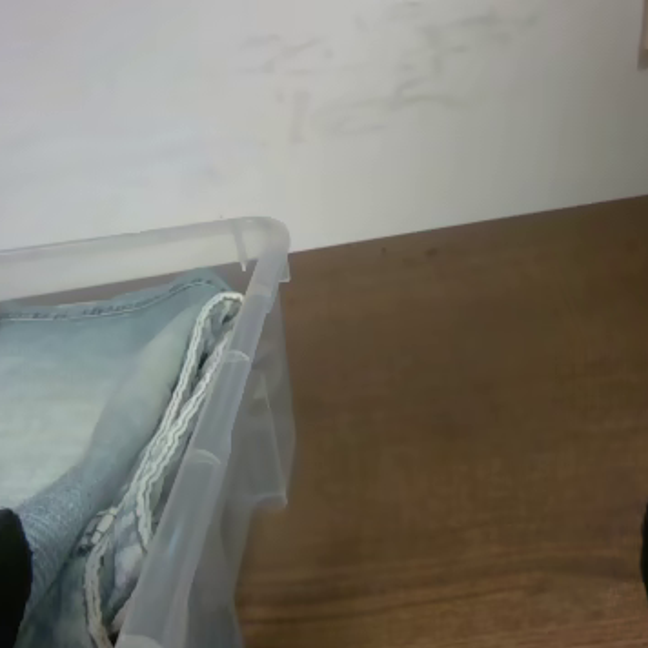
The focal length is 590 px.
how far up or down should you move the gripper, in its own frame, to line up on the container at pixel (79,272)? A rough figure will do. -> down: 45 mm
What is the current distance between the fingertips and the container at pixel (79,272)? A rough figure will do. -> 296 mm
